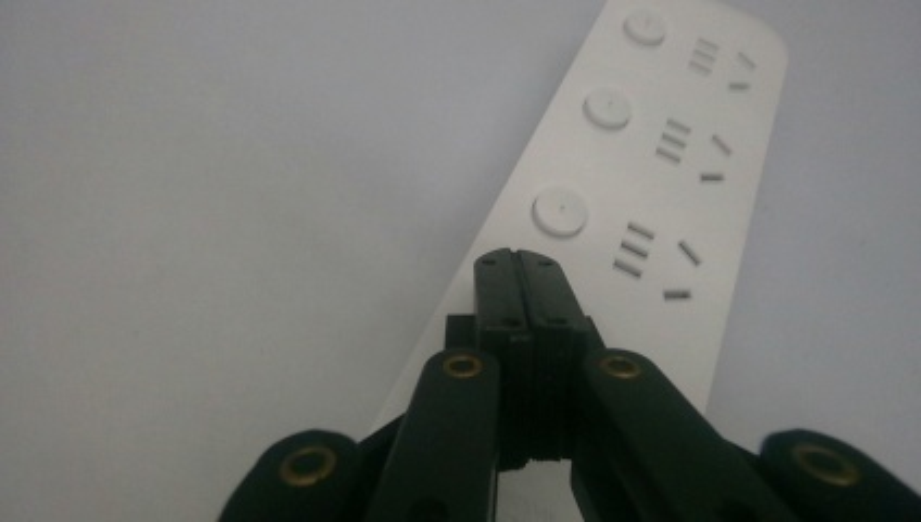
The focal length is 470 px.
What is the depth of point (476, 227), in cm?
16.0
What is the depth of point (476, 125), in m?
0.178
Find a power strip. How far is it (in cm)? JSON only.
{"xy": [624, 201], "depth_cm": 13.6}
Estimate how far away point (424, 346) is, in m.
0.093
